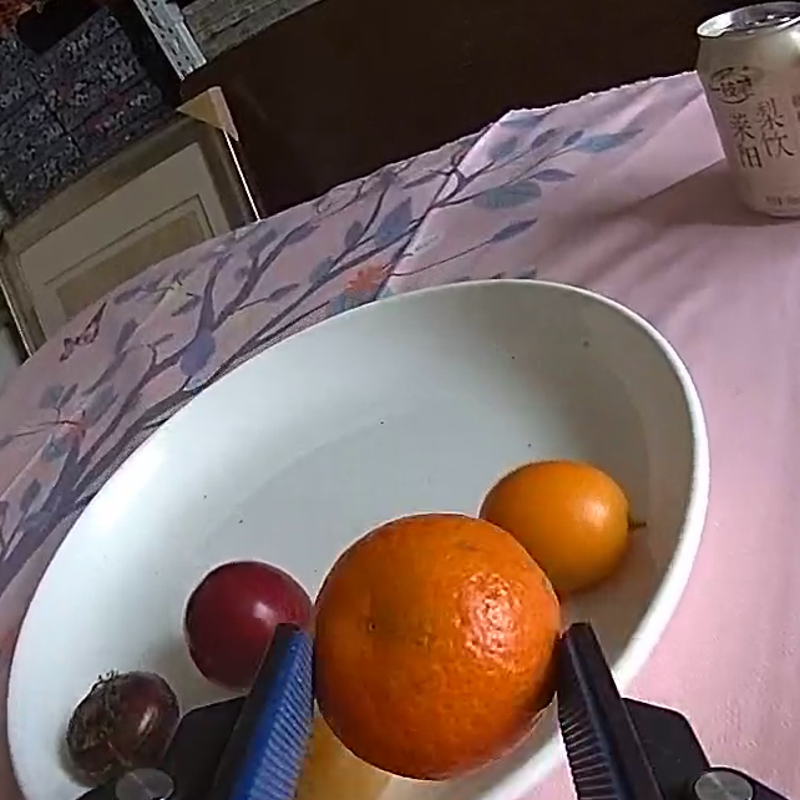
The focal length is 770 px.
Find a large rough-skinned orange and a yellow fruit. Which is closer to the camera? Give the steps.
Large rough-skinned orange: at (435, 616), depth ≈ 11.4 cm
Yellow fruit: at (567, 509), depth ≈ 18.8 cm
Comparison: 11.4 < 18.8
Answer: large rough-skinned orange
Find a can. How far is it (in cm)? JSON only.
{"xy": [768, 65], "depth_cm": 26.8}
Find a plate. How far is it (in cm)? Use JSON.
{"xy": [408, 403], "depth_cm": 31.6}
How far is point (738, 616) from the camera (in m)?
0.186
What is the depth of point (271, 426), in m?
0.336
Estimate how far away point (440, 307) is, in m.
0.319
